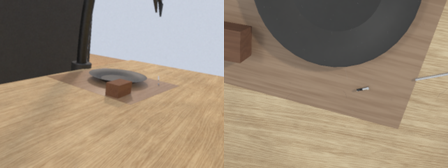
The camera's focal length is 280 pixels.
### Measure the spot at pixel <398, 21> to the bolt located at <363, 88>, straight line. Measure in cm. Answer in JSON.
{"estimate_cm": 10.9}

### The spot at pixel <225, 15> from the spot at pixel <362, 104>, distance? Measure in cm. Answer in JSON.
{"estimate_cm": 23.6}

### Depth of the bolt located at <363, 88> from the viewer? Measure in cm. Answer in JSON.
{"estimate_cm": 40.6}

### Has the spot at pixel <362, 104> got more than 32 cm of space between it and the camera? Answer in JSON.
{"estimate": true}

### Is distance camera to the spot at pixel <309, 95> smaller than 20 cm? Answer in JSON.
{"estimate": false}

